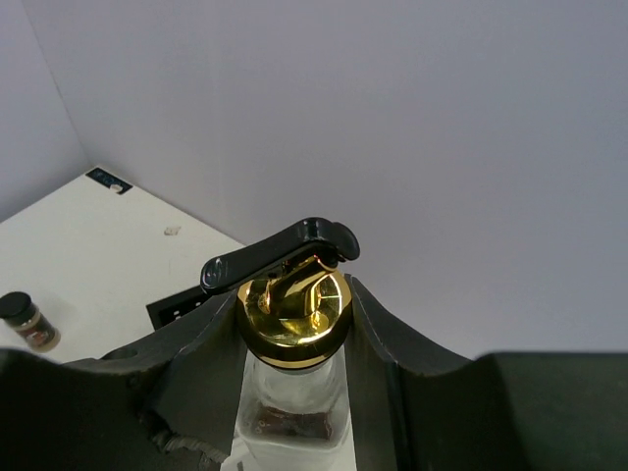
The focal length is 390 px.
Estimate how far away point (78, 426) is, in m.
0.044
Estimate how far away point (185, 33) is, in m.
0.503
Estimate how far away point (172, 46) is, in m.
0.528
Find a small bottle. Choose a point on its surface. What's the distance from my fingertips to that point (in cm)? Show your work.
Where the fingertips would meet: pixel (297, 284), depth ≈ 14.9 cm
Small bottle: pixel (23, 316), depth ≈ 49.8 cm
Ahead = object depth - fingertip depth = 49.8 - 14.9 = 34.9 cm
Right of the fingertips ≈ -37.6 cm
Down from the fingertips ≈ 8.2 cm
Straight-line distance = sqrt(ahead^2 + right^2 + down^2) = sqrt(34.9^2 + (-37.6)^2 + 8.2^2) = 52.0 cm
